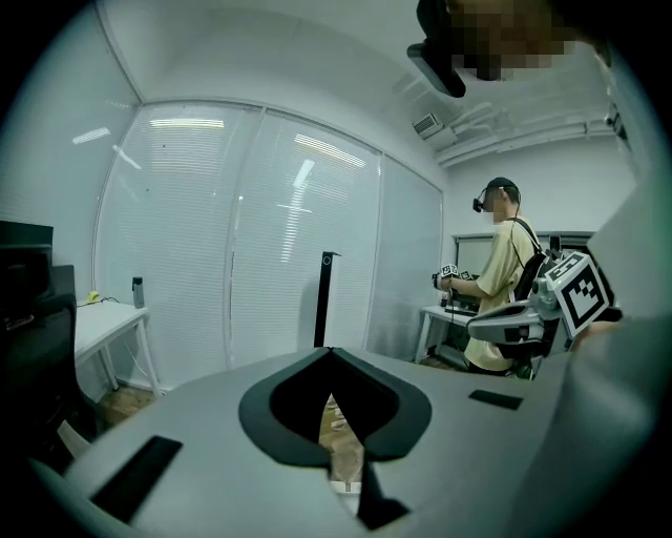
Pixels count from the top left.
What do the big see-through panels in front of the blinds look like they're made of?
Glass
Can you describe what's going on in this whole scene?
A person in a yellow shirt and a dark cap stands at a white desk on the right, wearing gear on their head and back. The room is bright, with large glass panels and blinds along the wall, and another desk and a dark chair on the left. Part of a gripper fills the bottom of the view, and a second person's blurred face is partly visible at the top.
What's the camera's distance to the blinds at pixel (189, 242)? I need it in centimeters. Number only.
79.7
What's the range from the camera to the black pole at pixel (324, 299)? I need it in centimeters. Number only.
91.3
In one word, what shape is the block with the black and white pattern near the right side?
Cube
